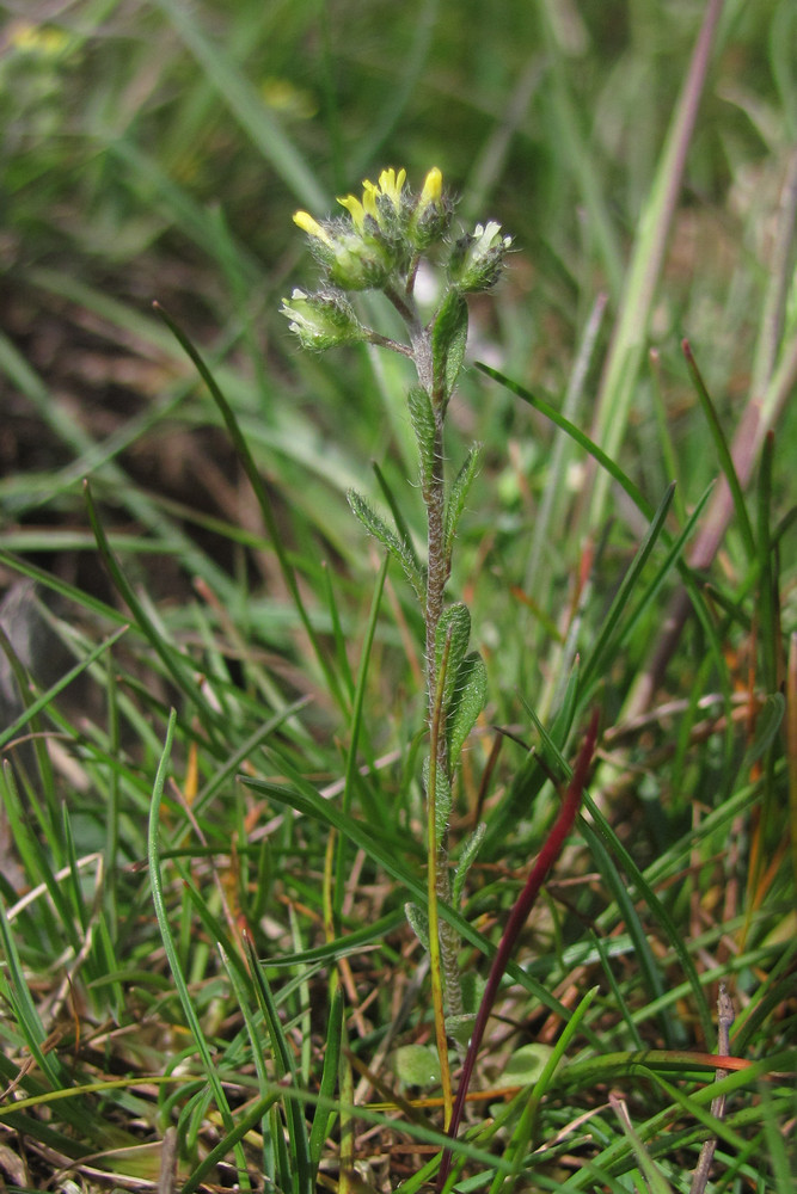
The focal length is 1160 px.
Input: Quick question, how long is the alyssum minutum specimen?
Output: 81 mm
Input: Quick question, how long is the green leaf at pixel (460, 496)?
Output: 11 mm
Input: Estimate, in the real 3D scene, the distance from the alyssum minutum specimen at pixel (437, 365) to the flower bud at pixel (322, 319).
Output: 14 mm
